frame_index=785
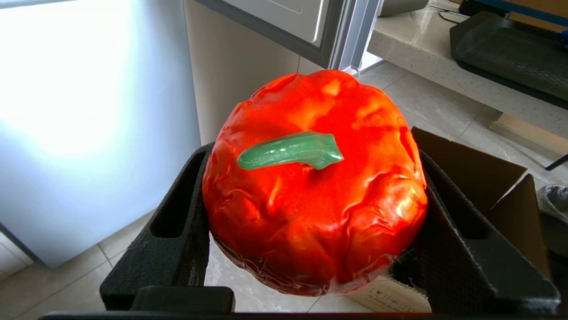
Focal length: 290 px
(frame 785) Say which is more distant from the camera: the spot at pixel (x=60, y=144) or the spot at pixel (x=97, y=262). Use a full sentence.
Between the spot at pixel (x=97, y=262) and the spot at pixel (x=60, y=144), the one that lies farther from the camera is the spot at pixel (x=97, y=262).
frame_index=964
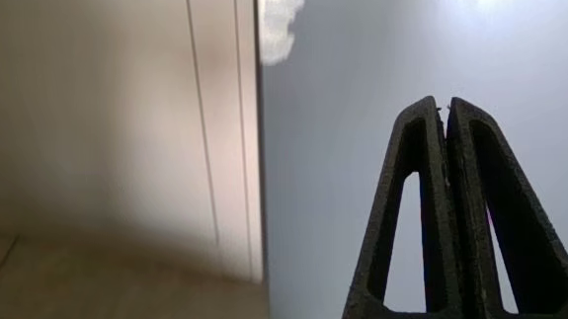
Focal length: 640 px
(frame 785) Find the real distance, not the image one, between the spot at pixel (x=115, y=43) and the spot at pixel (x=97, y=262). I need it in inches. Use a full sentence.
As the crow flies, the spot at pixel (x=115, y=43) to the spot at pixel (x=97, y=262) is 29.2 inches.
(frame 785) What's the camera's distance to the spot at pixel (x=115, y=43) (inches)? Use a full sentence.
Measured from the camera, the spot at pixel (x=115, y=43) is 27.5 inches away.
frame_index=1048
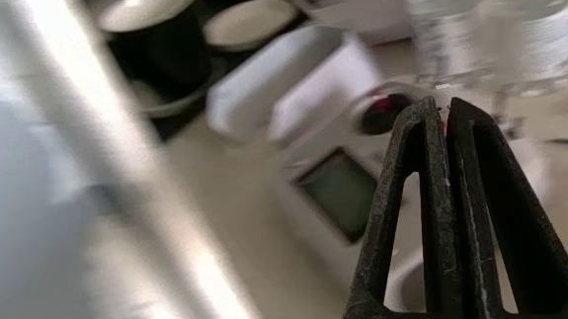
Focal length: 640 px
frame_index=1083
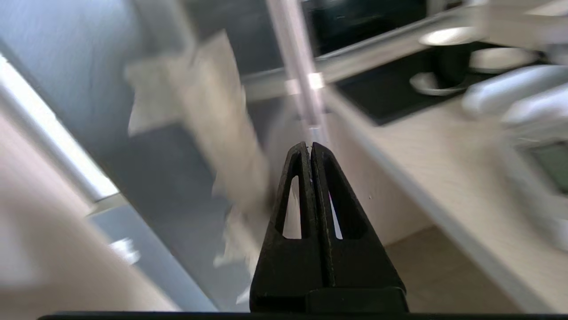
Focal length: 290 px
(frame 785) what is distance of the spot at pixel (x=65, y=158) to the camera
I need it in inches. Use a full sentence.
The spot at pixel (x=65, y=158) lies at roughly 30.0 inches from the camera.
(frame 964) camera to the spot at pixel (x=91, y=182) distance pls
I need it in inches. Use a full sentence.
From the lens, the spot at pixel (x=91, y=182) is about 39.2 inches away.
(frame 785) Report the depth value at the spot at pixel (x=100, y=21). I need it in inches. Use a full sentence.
The distance between the lens and the spot at pixel (x=100, y=21) is 25.6 inches.
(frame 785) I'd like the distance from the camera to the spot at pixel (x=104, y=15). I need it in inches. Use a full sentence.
Along the camera's viewing axis, the spot at pixel (x=104, y=15) is 25.7 inches out.
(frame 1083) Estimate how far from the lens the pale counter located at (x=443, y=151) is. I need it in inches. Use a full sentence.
From where the picture was taken, the pale counter located at (x=443, y=151) is about 17.8 inches away.
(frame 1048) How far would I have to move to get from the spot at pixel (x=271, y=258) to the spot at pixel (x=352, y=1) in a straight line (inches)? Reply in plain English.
Straight-line distance, the spot at pixel (x=271, y=258) to the spot at pixel (x=352, y=1): 11.7 inches.
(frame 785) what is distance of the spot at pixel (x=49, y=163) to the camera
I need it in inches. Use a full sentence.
The distance between the lens and the spot at pixel (x=49, y=163) is 29.2 inches.
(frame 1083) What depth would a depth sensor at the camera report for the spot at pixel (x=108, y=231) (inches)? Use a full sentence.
Seen from the camera, the spot at pixel (x=108, y=231) lies at a depth of 28.8 inches.
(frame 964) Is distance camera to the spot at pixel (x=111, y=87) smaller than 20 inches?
no
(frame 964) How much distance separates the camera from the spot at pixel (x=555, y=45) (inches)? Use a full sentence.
The range from the camera to the spot at pixel (x=555, y=45) is 20.8 inches.
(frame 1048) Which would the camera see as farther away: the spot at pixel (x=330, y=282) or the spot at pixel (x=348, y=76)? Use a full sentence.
Between the spot at pixel (x=348, y=76) and the spot at pixel (x=330, y=282), the one that lies farther from the camera is the spot at pixel (x=348, y=76).
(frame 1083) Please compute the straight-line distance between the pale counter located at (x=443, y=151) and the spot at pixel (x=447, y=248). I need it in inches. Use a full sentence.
The real-world distance between the pale counter located at (x=443, y=151) and the spot at pixel (x=447, y=248) is approximately 37.9 inches.
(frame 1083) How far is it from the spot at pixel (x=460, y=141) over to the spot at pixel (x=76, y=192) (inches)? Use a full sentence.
As the crow flies, the spot at pixel (x=460, y=141) to the spot at pixel (x=76, y=192) is 34.0 inches.
